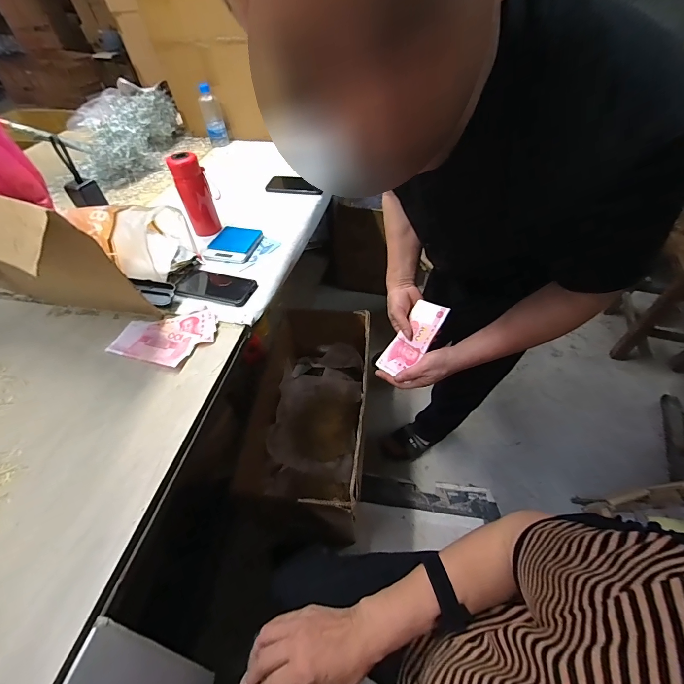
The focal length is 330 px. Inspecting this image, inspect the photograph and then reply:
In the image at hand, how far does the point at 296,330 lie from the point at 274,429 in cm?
39.2

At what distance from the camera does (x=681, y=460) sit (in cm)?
116.5

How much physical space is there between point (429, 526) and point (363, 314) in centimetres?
72.1

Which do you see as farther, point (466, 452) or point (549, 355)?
point (549, 355)

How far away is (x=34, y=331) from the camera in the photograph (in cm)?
62.7

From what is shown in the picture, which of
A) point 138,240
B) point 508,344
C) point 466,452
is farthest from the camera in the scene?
point 466,452

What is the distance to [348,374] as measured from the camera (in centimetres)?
127.5

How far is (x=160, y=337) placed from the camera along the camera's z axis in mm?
604

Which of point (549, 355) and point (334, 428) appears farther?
point (549, 355)

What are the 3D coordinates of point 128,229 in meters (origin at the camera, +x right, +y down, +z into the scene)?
(-0.416, -0.219, 0.636)

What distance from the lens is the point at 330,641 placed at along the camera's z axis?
335 millimetres

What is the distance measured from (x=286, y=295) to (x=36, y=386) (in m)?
0.936

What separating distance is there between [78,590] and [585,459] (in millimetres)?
1344

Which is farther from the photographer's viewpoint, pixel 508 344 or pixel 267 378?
pixel 267 378

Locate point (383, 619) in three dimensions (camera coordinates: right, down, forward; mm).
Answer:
(45, 300, 353)

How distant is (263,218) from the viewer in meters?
0.875

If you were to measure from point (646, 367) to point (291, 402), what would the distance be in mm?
1558

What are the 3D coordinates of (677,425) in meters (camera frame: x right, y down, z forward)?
(1.315, 0.327, 1.277)

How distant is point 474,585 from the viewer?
35.3 centimetres

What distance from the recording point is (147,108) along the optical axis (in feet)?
3.731

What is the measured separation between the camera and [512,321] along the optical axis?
21.10 inches

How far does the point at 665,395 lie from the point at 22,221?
1992 mm

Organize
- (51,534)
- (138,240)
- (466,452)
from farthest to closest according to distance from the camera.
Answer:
(466,452) → (138,240) → (51,534)
